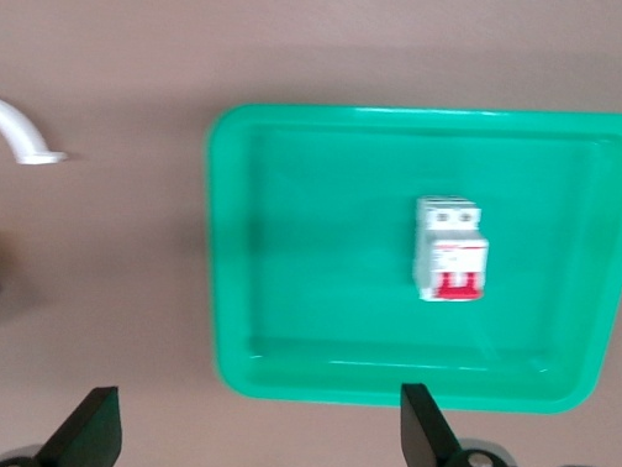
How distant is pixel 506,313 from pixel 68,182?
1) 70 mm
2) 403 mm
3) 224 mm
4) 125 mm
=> 2
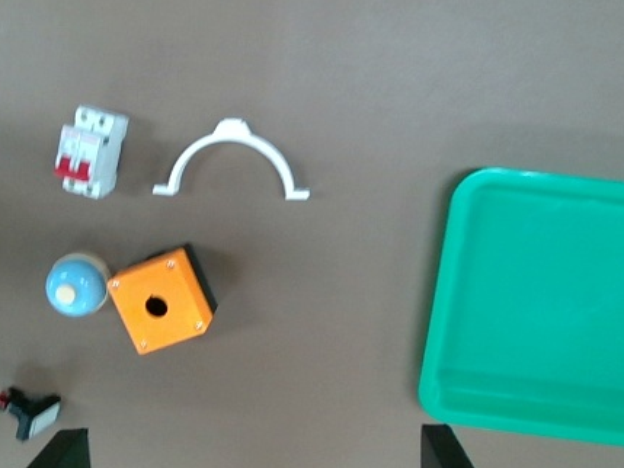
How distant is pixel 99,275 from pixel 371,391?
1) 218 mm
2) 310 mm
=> 2
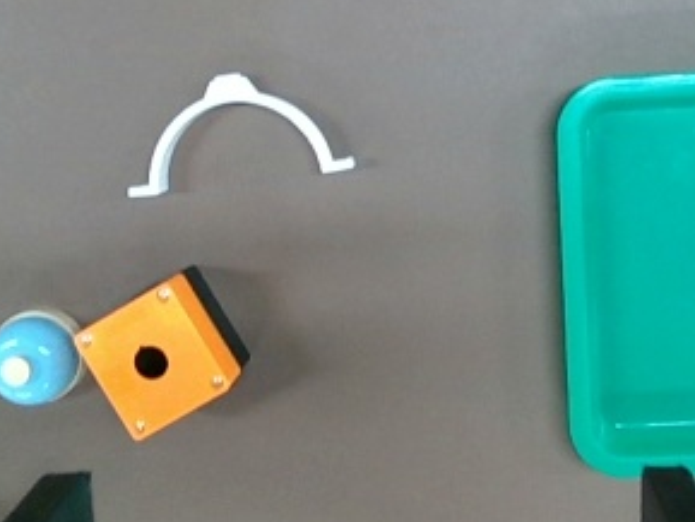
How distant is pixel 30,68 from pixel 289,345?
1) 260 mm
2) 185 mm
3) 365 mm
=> 1
